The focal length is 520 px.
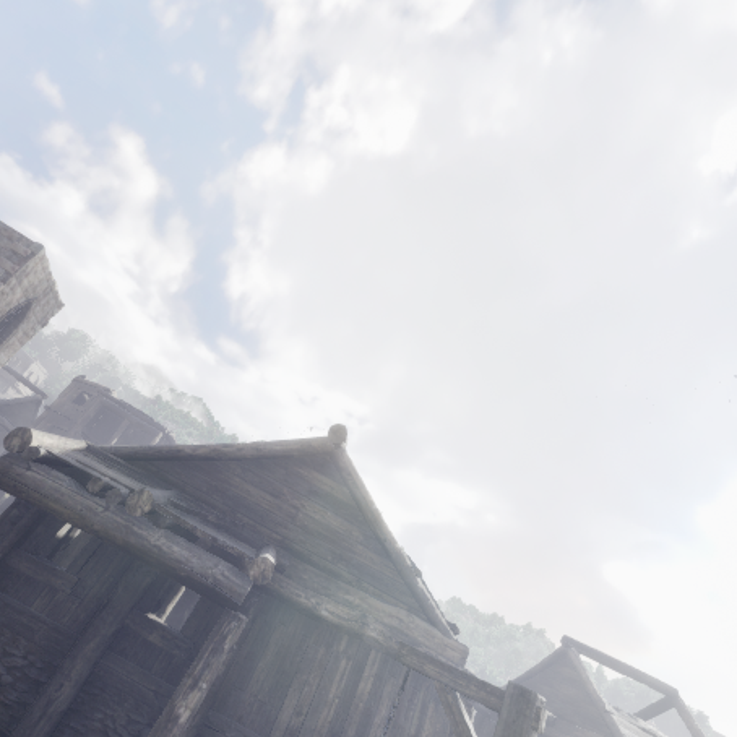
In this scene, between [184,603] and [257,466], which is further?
[184,603]

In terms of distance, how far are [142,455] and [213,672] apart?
484cm

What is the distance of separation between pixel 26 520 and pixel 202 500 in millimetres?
3110

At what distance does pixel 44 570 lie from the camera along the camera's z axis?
9.69 m

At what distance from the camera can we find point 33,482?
832 cm

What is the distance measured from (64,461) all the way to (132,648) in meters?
3.67

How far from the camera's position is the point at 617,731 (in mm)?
16910

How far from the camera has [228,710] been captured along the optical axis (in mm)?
9462

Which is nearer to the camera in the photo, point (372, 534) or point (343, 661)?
point (343, 661)

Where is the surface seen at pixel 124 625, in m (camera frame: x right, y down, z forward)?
(-4.45, 4.71, 9.65)

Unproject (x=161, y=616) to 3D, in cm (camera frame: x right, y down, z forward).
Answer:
(-537, 646, 1374)

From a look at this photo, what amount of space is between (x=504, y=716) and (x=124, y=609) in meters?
7.48

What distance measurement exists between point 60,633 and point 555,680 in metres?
18.9

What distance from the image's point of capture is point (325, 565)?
10917 mm

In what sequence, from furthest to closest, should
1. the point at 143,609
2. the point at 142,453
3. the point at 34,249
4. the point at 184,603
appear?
the point at 34,249 > the point at 184,603 > the point at 142,453 > the point at 143,609

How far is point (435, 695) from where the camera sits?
10.2 meters

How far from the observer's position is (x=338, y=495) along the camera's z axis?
1138cm

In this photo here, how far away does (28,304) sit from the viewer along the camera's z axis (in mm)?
23988

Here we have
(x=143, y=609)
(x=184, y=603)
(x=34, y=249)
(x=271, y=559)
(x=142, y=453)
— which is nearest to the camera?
(x=271, y=559)

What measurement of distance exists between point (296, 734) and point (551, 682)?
1562 cm

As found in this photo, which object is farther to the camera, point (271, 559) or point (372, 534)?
point (372, 534)

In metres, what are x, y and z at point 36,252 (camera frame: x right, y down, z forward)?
(-13.69, -4.78, 21.74)

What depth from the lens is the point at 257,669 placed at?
982 cm
